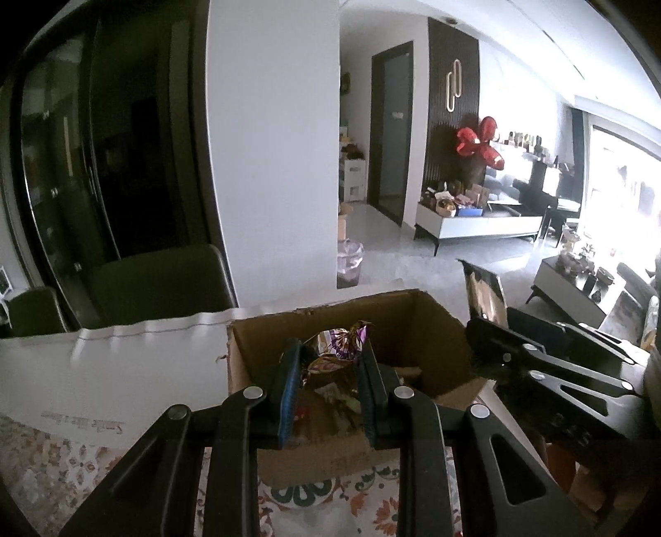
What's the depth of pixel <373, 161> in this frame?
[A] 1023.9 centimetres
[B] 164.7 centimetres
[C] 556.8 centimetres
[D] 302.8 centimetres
D
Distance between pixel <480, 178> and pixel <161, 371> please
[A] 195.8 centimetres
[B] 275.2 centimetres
B
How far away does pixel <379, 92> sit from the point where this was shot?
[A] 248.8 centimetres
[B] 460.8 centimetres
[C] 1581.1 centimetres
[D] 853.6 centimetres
A
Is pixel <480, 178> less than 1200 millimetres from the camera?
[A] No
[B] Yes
A
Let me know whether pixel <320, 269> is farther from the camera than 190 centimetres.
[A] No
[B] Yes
A
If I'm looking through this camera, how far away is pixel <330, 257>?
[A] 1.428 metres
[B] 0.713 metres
A
